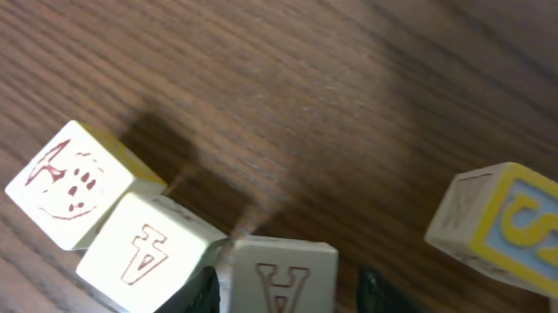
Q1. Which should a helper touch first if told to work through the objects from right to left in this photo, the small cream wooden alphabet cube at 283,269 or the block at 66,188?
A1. The small cream wooden alphabet cube

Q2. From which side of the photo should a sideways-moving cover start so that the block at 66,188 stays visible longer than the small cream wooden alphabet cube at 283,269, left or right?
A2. Right

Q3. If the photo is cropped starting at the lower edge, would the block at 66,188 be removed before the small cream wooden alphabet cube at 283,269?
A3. No

